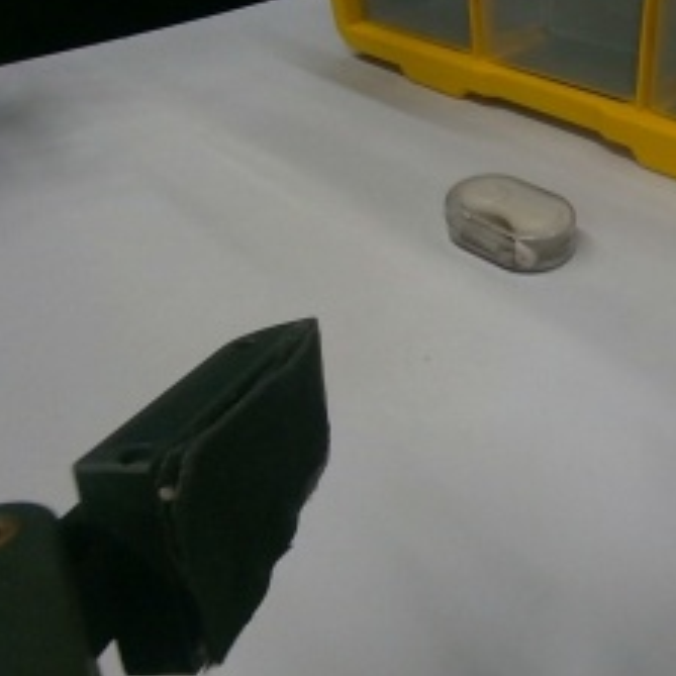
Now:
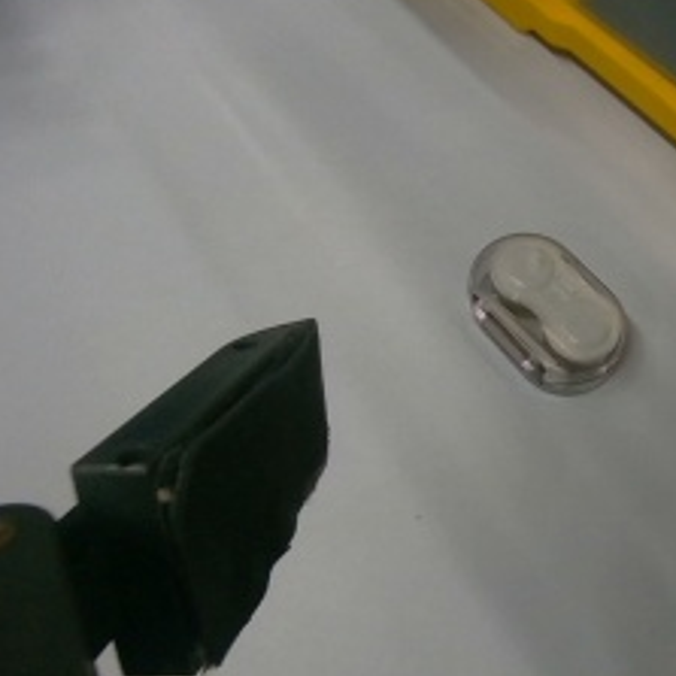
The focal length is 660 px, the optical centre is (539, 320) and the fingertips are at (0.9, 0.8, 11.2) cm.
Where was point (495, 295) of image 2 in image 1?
[467, 210]
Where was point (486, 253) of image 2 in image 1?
[454, 191]
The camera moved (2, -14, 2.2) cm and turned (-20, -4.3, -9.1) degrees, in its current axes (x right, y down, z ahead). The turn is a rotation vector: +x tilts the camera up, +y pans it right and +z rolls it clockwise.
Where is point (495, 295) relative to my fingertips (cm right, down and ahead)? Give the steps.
Same point in image 1: (467, 210)
Lens distortion: small
Without the rotation = (467, 210) rotated by (20, 4.3, 9.1) degrees = (551, -59)
Parallax in y = -59 - 295 = -354 px
Pixels from centre = -59 - 320 = -379 px
Depth = (focal length * move down - pixels from centre * move ahead) / parallax = (660 * (-14) - (-379) * 2.2) / (-354) = (-9240 - (-833.8)) / (-354) = -8406.2 / (-354) = 23.7 cm
Right of the camera = (x - centre x) * depth / focal length = (495 - 539) * 23.7 / 660 = -1.6 cm
Down from the camera = (y - centre y) * depth / focal length = (295 - 320) * 23.7 / 660 = -0.9 cm
Offset = (right, down, depth) - fingertips = (-1.6, -0.9, 23.7) - (0.9, 0.8, 11.2) = (-2.5, -1.7, 12.5) cm
Between the fingers? no
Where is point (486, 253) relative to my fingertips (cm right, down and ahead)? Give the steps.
Same point in image 1: (454, 191)
Lens distortion: small
Without the rotation = (454, 191) rotated by (20, 4.3, 9.1) degrees = (540, -85)
Parallax in y = -85 - 253 = -338 px
Pixels from centre = -85 - 320 = -405 px
Depth = (focal length * move down - pixels from centre * move ahead) / parallax = (660 * (-14) - (-405) * 2.2) / (-338) = (-9240 - (-891)) / (-338) = -8349 / (-338) = 24.7 cm
Right of the camera = (x - centre x) * depth / focal length = (486 - 539) * 24.7 / 660 = -2.0 cm
Down from the camera = (y - centre y) * depth / focal length = (253 - 320) * 24.7 / 660 = -2.5 cm
Offset = (right, down, depth) - fingertips = (-2.0, -2.5, 24.7) - (0.9, 0.8, 11.2) = (-2.9, -3.3, 13.5) cm
Between the fingers? no
